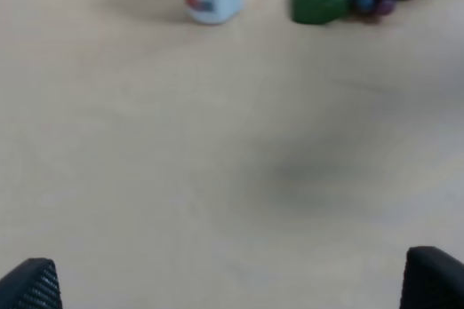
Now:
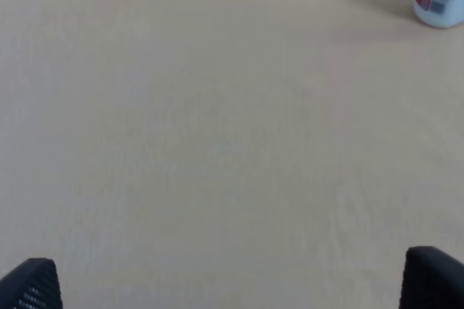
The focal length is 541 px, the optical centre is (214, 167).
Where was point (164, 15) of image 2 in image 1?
out of view
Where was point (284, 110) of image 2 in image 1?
[101, 140]
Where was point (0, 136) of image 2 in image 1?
out of view
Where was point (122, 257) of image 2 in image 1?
out of view
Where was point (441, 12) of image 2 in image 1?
[213, 10]
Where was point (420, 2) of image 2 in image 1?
[192, 5]
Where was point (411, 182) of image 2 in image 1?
[234, 168]
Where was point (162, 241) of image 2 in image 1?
out of view
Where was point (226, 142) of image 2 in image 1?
[52, 189]
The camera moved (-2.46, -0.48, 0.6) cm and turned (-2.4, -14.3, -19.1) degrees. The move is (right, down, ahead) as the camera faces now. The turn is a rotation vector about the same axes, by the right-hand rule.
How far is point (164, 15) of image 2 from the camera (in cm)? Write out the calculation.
Match in image 1: out of view, so can't triangulate
Depth ≈ 53.8 cm
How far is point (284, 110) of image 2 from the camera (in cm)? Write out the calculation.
Match in image 1: (101, 140)
Lens distortion: small
Without the rotation = (101, 140) rotated by (2.4, 14.3, 19.1) degrees = (254, 105)
Disparity in x = 254 - 284 = -30 px
Pixels from centre = 254 - 214 = 40 px
Depth = (focal length · move right - pixels from centre · move ahead) / disparity = (541 · (-2.46) - 40 · 0.6) / (-30) = (-1330.86 - 24) / (-30) = -1354.86 / (-30) = 45.2 cm
